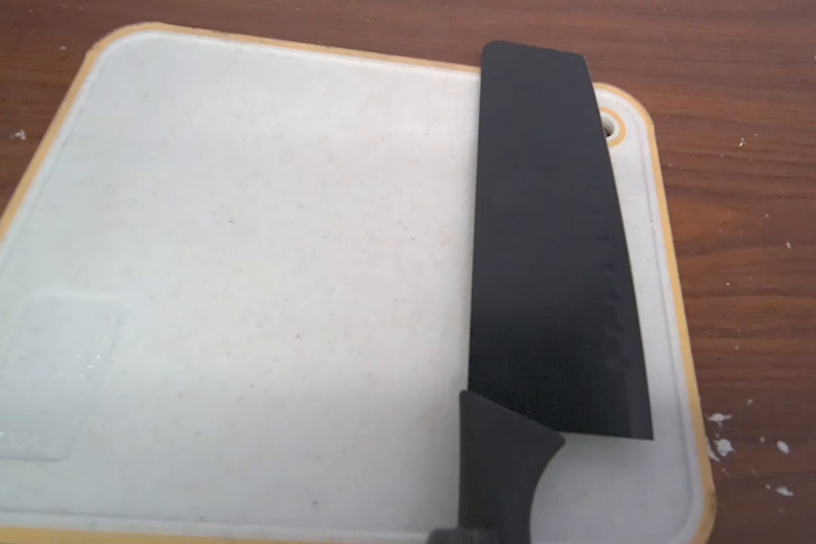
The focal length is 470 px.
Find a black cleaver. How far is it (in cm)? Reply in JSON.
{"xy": [557, 372], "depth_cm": 17.7}
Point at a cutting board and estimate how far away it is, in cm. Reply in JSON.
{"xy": [192, 375], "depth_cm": 16.3}
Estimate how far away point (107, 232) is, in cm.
18.2
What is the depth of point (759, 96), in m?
0.268
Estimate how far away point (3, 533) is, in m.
0.138
